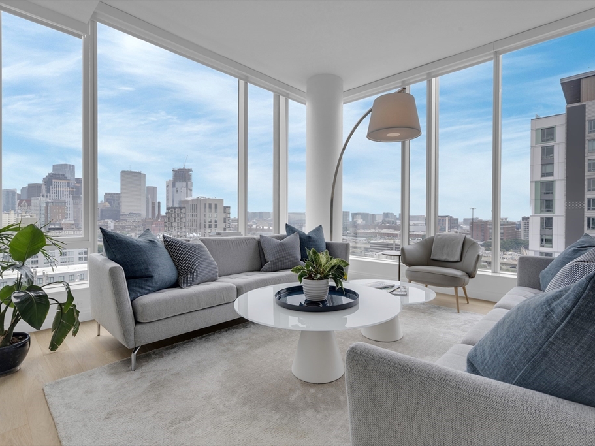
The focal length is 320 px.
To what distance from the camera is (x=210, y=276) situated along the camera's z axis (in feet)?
9.57

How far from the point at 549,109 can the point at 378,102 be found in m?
2.26

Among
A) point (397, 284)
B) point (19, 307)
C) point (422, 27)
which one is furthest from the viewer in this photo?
point (422, 27)

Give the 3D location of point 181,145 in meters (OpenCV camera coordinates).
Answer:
(-1.43, -0.96, 4.08)

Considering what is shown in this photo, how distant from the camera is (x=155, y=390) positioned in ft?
6.12

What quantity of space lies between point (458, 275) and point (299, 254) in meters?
1.71

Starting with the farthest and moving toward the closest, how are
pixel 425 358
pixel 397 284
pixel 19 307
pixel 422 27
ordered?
pixel 422 27
pixel 397 284
pixel 425 358
pixel 19 307

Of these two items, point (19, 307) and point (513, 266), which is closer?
point (19, 307)

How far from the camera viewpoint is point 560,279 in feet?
5.58

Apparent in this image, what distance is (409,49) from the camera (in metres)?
4.05

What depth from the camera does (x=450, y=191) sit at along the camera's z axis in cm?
438

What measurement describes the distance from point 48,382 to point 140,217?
2.03 metres

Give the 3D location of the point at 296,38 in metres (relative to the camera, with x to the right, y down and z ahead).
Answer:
(-0.01, -2.20, 3.88)

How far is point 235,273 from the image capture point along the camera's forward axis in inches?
136

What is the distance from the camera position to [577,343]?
2.03 ft

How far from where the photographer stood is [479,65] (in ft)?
13.7

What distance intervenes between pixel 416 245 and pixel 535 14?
9.14 feet

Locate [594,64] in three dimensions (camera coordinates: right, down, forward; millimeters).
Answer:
(3235, -1724, 3411)

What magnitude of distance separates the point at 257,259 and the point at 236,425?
225cm

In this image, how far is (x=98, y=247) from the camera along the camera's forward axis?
11.0 feet

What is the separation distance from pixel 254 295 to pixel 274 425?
90 cm

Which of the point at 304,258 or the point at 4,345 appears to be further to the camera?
the point at 304,258

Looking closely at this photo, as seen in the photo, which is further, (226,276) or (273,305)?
(226,276)
